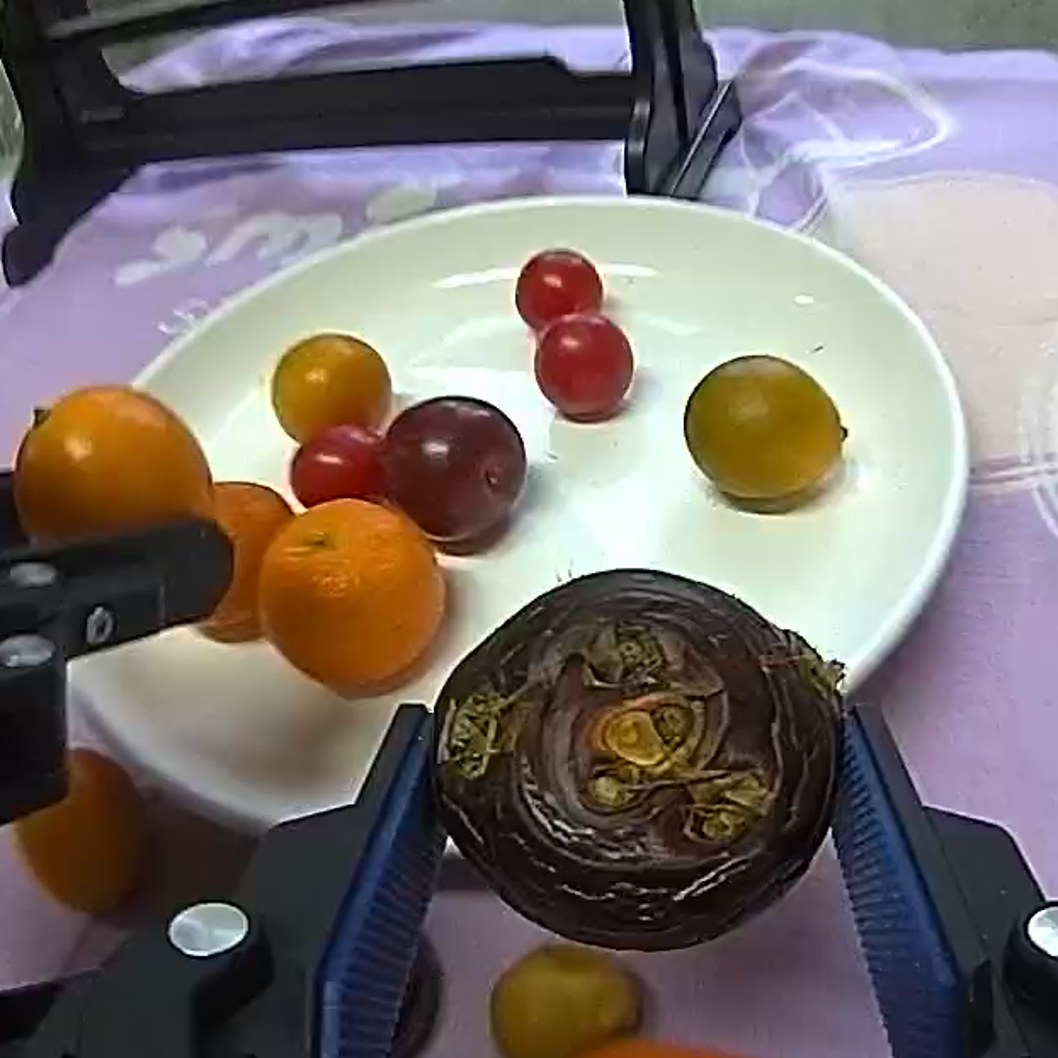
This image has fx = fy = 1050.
With x increasing rightward in the image, would sorting the list [the orange located at (347, 579), the tangerine located at (102, 463)] by ascending x leave it unchanged?
A: yes B: no
Answer: B
To push the tangerine located at (102, 463) off the farther of the photo's left and right edges, which side of it do I poke, right or left?
A: right B: left
Answer: B
If you stood opposite the camera facing the lens, which side is the orange located at (347, 579) on, left or right?
A: left B: right
Answer: B
